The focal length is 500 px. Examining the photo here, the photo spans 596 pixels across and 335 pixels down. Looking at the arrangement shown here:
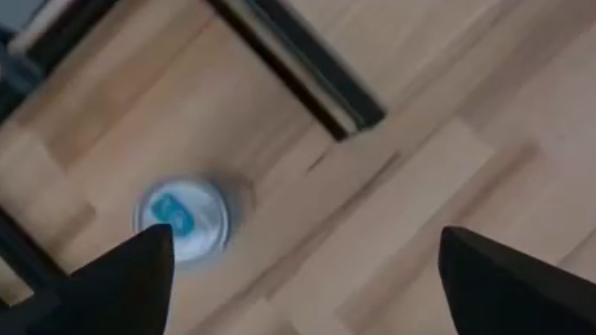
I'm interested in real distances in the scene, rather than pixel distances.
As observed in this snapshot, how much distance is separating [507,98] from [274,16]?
24.5 cm

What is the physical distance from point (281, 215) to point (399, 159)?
0.100 m

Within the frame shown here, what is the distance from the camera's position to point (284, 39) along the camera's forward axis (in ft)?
0.700

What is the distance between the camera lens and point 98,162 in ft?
1.288

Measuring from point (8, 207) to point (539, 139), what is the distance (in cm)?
42.3

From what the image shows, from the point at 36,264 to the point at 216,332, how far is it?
0.151 metres

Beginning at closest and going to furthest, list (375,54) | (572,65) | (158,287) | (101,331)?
(101,331) < (158,287) < (375,54) < (572,65)

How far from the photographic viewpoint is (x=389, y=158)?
1.280ft

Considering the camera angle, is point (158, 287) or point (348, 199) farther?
point (348, 199)

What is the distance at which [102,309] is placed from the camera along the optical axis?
6.8cm

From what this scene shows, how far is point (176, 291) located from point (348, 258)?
0.451ft

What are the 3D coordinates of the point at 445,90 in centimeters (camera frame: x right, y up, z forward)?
(11.2, 5.9, 38.9)

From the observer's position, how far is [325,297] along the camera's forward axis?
0.391 m

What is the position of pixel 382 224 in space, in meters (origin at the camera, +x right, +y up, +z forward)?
(0.064, -0.044, 0.390)

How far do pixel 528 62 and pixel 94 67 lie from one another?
1.110 ft

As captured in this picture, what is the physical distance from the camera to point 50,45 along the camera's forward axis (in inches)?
14.96

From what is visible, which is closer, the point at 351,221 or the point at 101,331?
the point at 101,331

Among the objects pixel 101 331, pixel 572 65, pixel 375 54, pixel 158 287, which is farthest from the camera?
pixel 572 65

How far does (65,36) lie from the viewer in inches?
15.02

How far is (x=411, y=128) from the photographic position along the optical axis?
0.390 meters

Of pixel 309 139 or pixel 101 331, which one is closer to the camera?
pixel 101 331

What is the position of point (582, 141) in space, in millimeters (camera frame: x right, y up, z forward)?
(216, 20, 389)

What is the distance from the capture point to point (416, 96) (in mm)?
390
